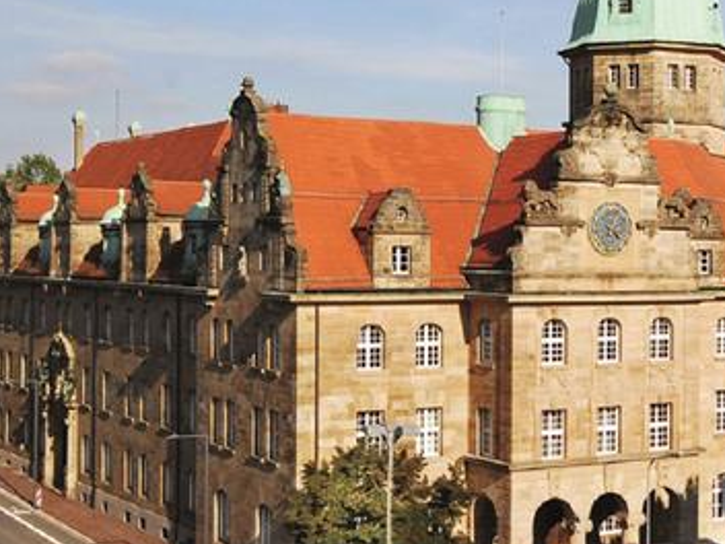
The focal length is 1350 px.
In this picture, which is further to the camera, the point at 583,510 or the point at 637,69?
the point at 637,69

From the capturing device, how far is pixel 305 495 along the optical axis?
4616cm

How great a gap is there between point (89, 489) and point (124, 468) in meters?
5.07

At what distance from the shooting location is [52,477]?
75.4m

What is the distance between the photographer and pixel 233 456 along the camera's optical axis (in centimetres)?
5499

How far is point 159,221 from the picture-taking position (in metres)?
64.3

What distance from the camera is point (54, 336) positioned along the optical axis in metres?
75.2

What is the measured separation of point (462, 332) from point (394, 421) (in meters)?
4.24

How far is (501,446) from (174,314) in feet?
60.9

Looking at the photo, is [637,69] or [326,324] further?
[637,69]

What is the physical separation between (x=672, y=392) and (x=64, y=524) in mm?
31764

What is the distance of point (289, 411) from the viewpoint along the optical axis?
5050cm

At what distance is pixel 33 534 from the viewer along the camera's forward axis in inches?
2597

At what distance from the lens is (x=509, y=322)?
49367 millimetres

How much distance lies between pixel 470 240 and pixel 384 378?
6.82 m

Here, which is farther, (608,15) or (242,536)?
(608,15)

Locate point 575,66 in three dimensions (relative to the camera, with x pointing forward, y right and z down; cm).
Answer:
(6819, 1093, -1054)

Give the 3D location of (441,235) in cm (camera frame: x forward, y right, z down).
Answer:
(5280, 311, -141)

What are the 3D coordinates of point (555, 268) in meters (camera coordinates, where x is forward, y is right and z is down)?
(49.24, 7.08, -0.10)

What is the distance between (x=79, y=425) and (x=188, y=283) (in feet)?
51.8

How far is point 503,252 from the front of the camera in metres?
51.2
